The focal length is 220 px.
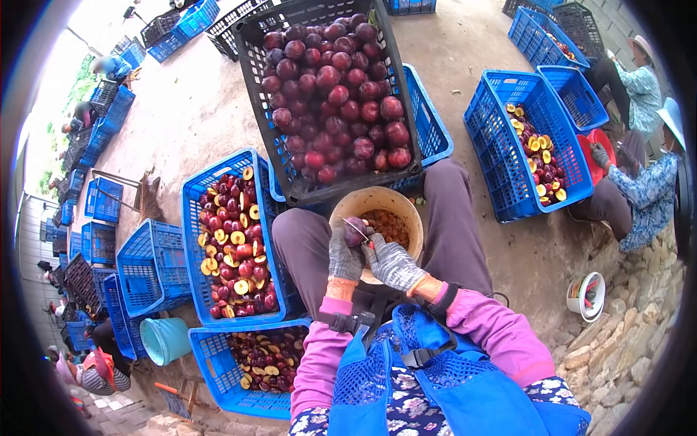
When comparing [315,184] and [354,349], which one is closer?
[354,349]

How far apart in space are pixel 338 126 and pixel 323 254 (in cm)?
29.5

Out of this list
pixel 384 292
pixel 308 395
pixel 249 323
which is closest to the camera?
pixel 308 395

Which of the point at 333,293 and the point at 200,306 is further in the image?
the point at 200,306

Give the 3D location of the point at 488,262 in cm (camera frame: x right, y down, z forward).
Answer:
(55.5, 21.3, 77.5)

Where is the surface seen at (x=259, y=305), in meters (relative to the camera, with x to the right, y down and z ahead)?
(-0.295, 0.303, 0.618)

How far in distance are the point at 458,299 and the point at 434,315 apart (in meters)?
0.061

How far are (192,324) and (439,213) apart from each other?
4.321 ft

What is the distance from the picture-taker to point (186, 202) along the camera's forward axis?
2.192 ft

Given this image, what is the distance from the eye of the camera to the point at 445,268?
0.431 metres

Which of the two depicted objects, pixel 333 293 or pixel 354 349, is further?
pixel 333 293

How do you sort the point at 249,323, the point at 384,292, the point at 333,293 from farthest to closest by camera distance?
the point at 249,323, the point at 384,292, the point at 333,293

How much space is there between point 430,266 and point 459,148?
2.106 feet

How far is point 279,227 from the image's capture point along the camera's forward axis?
491 mm

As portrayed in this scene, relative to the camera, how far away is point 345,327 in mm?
374

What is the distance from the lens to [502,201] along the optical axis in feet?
2.423

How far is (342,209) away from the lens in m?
0.645

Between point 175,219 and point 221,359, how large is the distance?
79.5 centimetres

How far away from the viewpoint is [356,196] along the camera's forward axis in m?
0.642

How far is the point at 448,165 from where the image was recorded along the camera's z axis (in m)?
0.432

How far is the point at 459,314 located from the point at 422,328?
0.259 ft

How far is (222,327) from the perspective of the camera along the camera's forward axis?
1.810 feet

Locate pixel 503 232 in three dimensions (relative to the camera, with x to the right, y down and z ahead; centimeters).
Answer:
(63.7, 9.6, 78.4)
